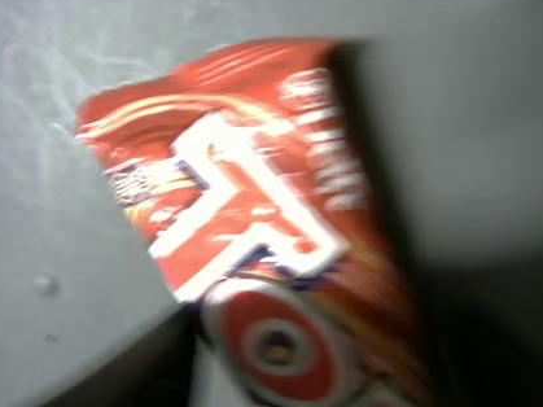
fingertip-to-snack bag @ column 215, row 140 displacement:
0.7 inches to the left, then 1.8 inches up, then 0.1 inches back
